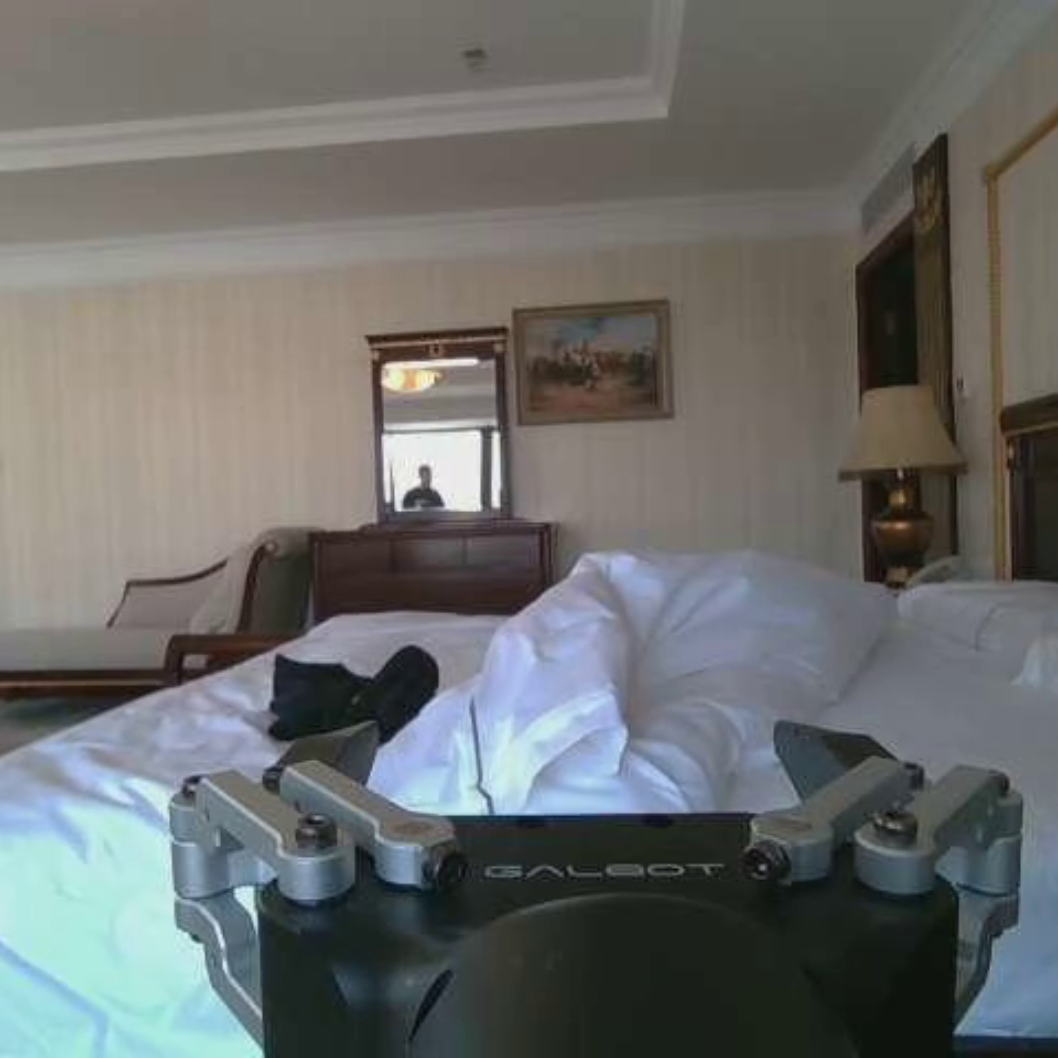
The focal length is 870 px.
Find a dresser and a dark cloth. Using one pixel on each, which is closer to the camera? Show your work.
Dresser: at (450, 567), depth ≈ 407.6 cm
Dark cloth: at (318, 695), depth ≈ 119.2 cm
Depths: 119.2 < 407.6
Closer: dark cloth
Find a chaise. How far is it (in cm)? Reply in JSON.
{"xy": [250, 594], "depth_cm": 390.4}
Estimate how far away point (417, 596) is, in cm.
409.2
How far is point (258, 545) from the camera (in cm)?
388.3
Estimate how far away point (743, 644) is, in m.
1.31
